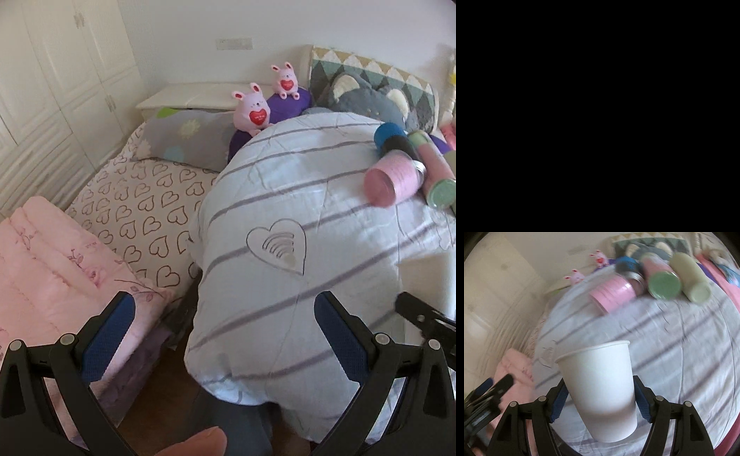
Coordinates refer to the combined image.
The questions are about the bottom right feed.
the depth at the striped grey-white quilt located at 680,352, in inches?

4.7 inches

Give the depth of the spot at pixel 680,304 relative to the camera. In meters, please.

0.154 meters

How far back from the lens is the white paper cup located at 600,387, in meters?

0.073 meters

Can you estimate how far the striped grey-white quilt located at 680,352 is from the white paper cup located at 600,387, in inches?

4.8 inches

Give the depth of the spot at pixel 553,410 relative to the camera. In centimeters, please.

6.4 centimeters

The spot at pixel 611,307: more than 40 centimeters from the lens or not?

no

